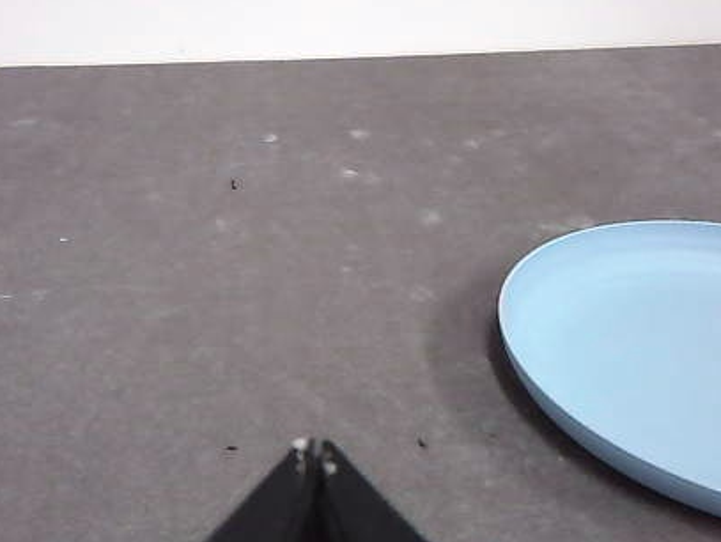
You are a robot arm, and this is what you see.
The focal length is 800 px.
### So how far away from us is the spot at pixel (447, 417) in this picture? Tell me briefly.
I'd estimate 32.5cm.

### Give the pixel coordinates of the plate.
(702, 360)

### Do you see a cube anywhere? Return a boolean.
false

